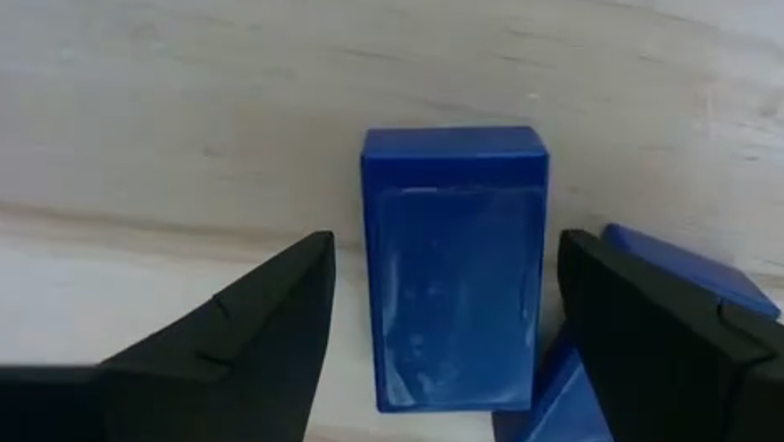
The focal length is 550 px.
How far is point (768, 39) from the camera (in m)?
0.10
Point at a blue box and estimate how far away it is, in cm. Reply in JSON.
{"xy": [454, 180], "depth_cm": 9.6}
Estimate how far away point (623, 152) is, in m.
0.11
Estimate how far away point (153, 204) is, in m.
0.12
